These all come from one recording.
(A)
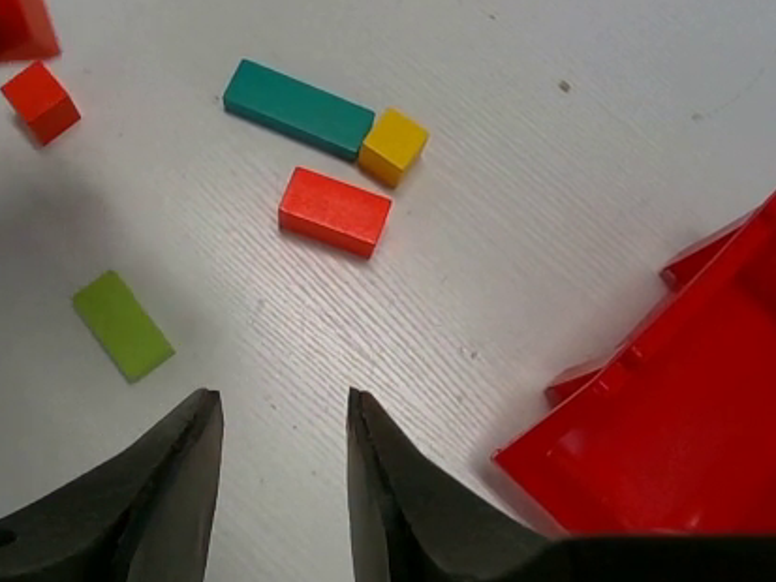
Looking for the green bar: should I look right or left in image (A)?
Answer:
left
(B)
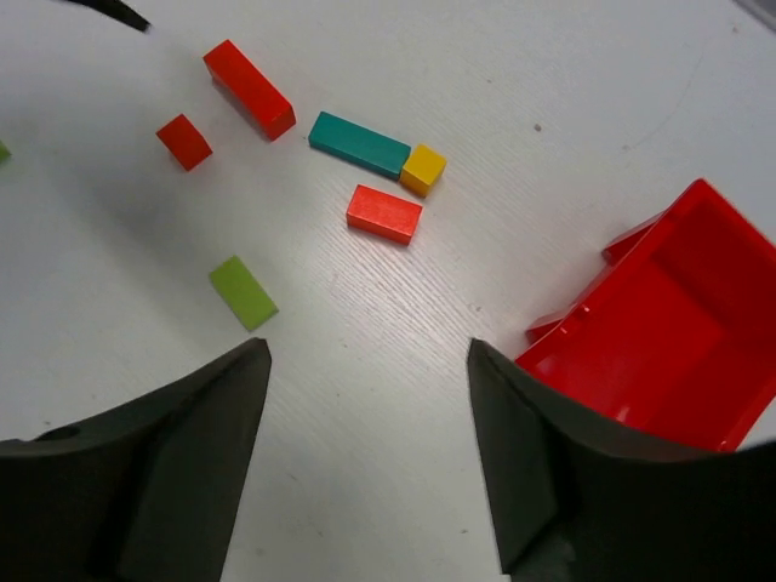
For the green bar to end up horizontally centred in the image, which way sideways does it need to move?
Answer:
right
